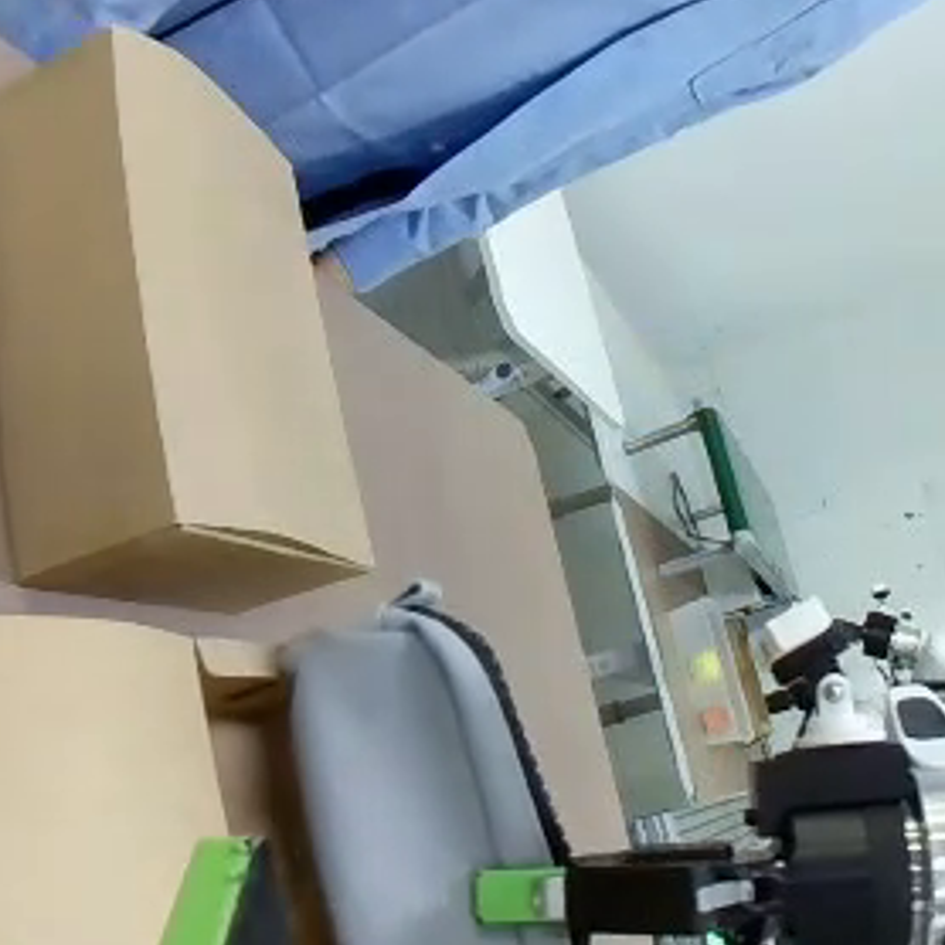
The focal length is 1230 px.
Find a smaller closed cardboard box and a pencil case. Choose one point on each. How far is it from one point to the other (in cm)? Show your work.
Smaller closed cardboard box: pixel (151, 324), depth ≈ 47.3 cm
Pencil case: pixel (409, 851), depth ≈ 49.3 cm
Gap across the image ≈ 23.8 cm
Depth gap = 49.3 - 47.3 = 2.0 cm
Distance = sqrt(gap across the image^2 + depth gap^2) = sqrt(23.8^2 + 2.0^2) = 23.9 cm
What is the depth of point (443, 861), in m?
0.495
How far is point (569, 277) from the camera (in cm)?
186.3
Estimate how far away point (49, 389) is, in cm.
47.8
